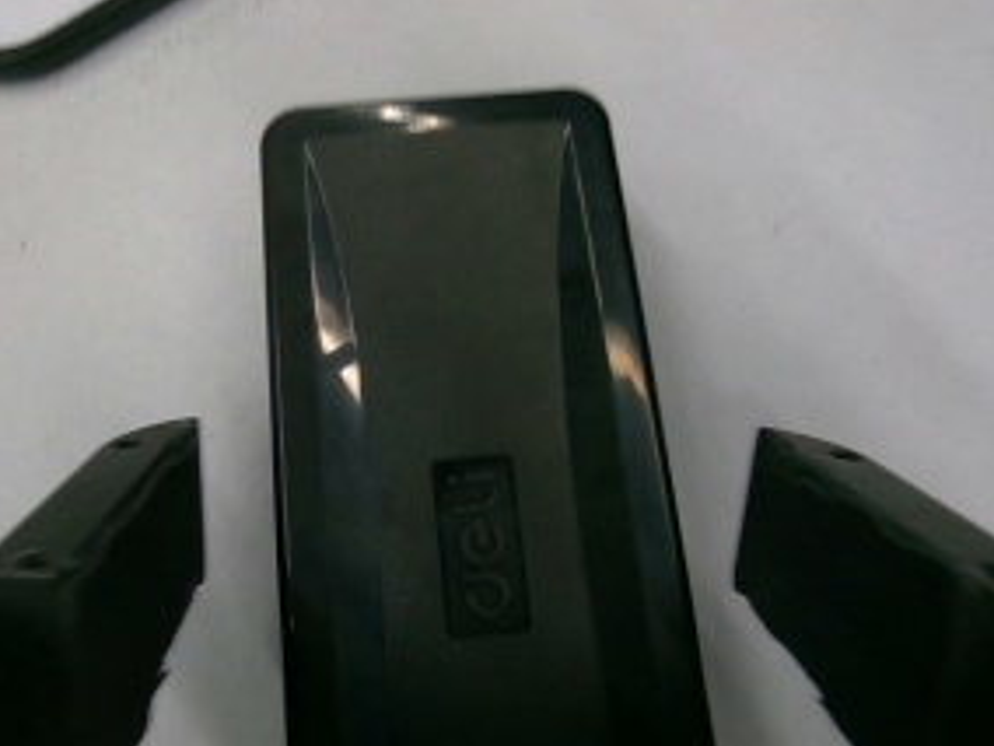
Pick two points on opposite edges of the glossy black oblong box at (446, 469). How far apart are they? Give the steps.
True span: about 4.7 cm
Edges: (279, 478), (664, 458)
Span in the image = sqrt((664 - 279)^2 + (478 - 458)^2) = 386 px
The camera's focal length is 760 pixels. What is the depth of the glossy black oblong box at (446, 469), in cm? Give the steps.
Depth = focal length * true span / span in the image = 760 * 4.7 / 386 = 9.3 cm
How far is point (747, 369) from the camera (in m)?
0.125
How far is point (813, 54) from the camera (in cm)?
14.0
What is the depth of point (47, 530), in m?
0.068
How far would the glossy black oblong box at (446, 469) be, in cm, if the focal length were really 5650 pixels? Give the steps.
Depth = focal length * true span / span in the image = 5650 * 4.7 / 386 = 68.8 cm
